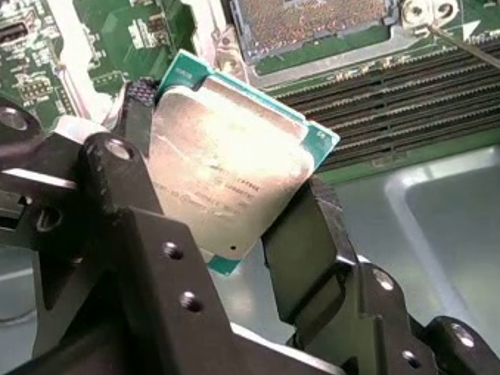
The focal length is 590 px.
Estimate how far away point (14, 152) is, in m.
0.105
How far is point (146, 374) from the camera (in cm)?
7.3
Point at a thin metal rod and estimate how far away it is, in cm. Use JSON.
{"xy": [493, 61], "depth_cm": 18.8}
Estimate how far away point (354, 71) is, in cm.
22.8
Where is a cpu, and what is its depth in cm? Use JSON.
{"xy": [230, 167], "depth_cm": 15.0}
